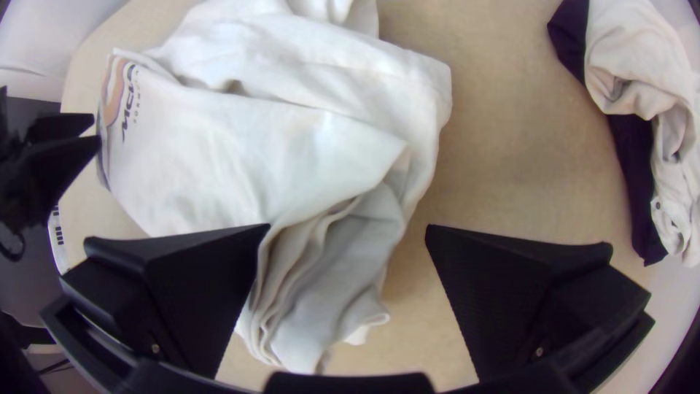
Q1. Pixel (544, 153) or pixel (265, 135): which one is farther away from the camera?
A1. pixel (544, 153)

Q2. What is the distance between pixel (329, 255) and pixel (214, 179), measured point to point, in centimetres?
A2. 6

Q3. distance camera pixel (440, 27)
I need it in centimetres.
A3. 15

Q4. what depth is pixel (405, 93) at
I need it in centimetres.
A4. 9

